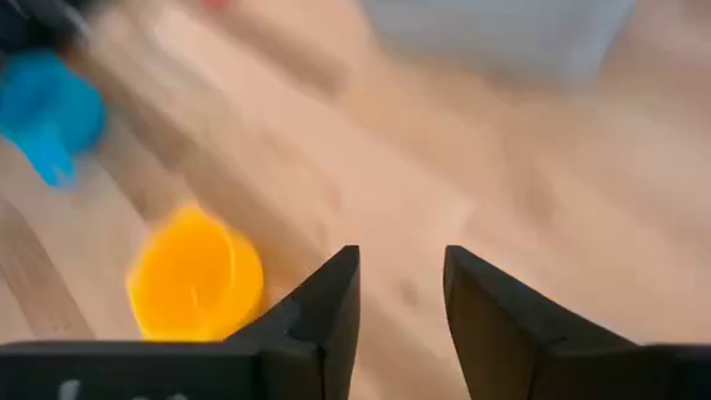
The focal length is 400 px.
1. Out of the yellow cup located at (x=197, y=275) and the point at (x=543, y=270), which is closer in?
The point at (x=543, y=270)
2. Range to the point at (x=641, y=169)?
228 mm
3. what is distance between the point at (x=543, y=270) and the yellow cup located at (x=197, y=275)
222 mm
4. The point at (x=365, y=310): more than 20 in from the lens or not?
No
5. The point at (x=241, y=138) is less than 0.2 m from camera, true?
No
